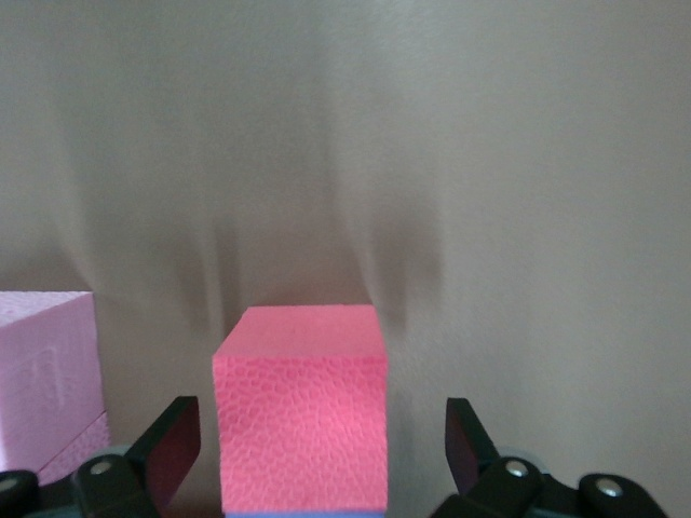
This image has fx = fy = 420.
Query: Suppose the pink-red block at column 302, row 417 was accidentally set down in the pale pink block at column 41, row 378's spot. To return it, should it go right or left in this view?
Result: right
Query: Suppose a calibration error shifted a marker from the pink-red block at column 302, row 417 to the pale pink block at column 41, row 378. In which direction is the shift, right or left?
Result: left
